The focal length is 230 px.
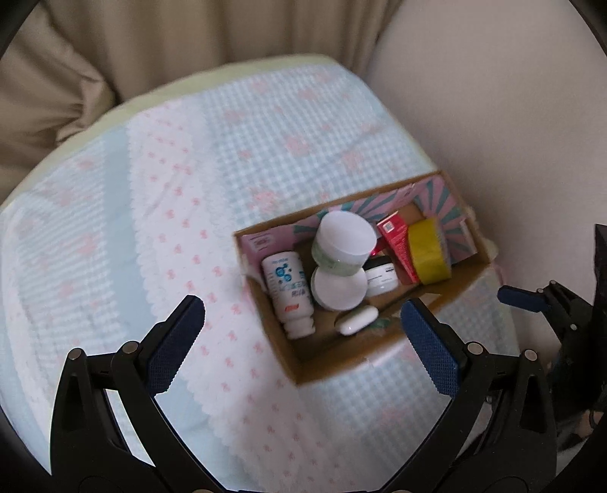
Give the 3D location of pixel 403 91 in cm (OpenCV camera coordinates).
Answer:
(31.0, -44.0, 57.9)

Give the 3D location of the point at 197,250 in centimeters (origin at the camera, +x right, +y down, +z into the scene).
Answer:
(-15.3, 2.4, 31.4)

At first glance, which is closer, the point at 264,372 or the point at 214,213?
the point at 264,372

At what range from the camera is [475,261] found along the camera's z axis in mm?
279

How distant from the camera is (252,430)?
23.4 centimetres

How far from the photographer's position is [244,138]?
0.388 metres

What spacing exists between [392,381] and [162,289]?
364 millimetres

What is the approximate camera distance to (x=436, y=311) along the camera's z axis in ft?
0.745

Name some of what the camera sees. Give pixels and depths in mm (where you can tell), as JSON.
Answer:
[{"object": "white bottle", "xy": [288, 292], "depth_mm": 264}, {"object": "red carton", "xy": [397, 243], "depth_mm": 311}, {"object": "white oval case", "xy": [359, 321], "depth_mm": 272}, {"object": "yellow tape roll", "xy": [429, 252], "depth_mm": 272}, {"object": "pale wall", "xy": [512, 114]}, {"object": "cardboard box", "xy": [326, 364], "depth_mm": 218}]

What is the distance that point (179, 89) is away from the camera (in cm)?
42.6

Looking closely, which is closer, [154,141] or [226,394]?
[226,394]

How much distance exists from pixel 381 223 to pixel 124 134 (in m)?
0.535

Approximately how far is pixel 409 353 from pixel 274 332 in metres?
0.223

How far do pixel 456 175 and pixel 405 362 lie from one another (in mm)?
522

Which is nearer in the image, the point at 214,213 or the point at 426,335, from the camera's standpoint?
the point at 426,335

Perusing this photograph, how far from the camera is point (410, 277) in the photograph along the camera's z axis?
302mm

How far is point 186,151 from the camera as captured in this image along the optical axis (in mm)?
365

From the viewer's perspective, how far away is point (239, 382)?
10.25 inches
